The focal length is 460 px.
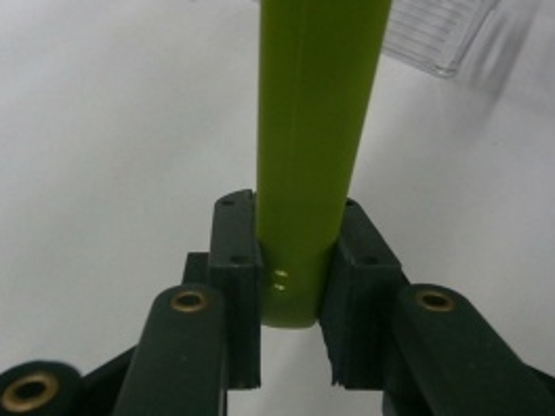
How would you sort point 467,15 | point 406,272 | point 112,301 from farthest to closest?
point 467,15, point 406,272, point 112,301

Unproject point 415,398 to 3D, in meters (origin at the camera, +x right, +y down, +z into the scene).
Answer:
(0.020, 0.028, 0.069)

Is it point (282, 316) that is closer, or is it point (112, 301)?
point (282, 316)

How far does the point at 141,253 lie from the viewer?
0.605 feet

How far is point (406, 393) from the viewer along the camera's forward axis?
72mm

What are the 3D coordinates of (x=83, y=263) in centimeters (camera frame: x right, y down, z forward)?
(-7.8, 2.2, 17.9)

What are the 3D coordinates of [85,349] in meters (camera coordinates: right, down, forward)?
(-0.070, 0.052, 0.162)

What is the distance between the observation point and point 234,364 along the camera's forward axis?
8.3 cm

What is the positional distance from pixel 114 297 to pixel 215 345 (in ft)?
0.407

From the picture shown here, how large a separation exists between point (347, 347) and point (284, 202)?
0.092 ft

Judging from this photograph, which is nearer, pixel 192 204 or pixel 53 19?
pixel 192 204

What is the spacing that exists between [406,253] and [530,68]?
15.5 centimetres

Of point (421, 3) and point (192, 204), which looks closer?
point (192, 204)

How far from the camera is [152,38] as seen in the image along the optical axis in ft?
0.831

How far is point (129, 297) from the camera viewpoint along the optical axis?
17.4cm

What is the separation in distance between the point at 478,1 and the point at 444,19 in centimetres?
3.4

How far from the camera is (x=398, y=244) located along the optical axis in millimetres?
201

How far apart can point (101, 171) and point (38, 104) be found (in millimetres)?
56

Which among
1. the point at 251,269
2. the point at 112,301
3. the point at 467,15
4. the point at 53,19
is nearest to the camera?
the point at 251,269

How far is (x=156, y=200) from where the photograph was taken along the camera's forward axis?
198mm

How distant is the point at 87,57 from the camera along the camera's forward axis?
0.788 ft

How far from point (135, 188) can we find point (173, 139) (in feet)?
0.106

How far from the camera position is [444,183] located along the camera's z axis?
22.2 cm
